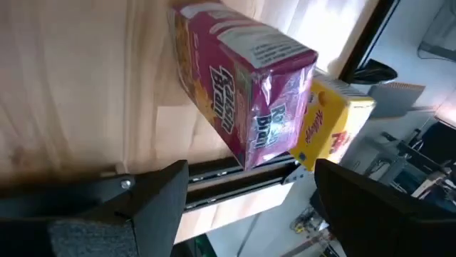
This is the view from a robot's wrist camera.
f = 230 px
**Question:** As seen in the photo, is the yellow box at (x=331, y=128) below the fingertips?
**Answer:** No.

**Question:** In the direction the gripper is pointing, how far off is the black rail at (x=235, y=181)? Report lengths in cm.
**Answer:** Roughly 21.7 cm.

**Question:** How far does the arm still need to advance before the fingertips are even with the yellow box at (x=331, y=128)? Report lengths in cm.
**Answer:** Around 7.4 cm to go.

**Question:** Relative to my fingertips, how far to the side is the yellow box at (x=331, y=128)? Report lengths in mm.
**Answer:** Roughly 67 mm to the right for the yellow box at (x=331, y=128).

